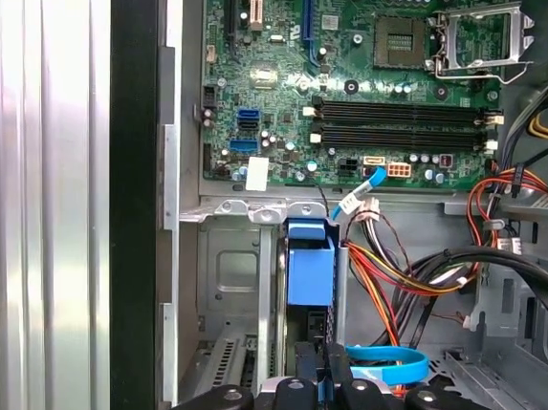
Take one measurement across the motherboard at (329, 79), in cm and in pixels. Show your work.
Actual span ≈ 24.1 cm
Opposite edges: (204, 75), (499, 85)
Span in pixels = √((499 − 204)² + (85 − 75)²) = 295 px
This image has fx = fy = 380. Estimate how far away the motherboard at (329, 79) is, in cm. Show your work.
Depth = focal length × actual span / span in pixels = 380 × 24.1 / 295 = 31.0 cm
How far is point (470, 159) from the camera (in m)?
0.314
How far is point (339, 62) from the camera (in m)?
0.305
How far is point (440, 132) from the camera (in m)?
0.305
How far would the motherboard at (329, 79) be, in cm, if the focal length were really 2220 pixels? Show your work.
Depth = focal length × actual span / span in pixels = 2220 × 24.1 / 295 = 181.4 cm
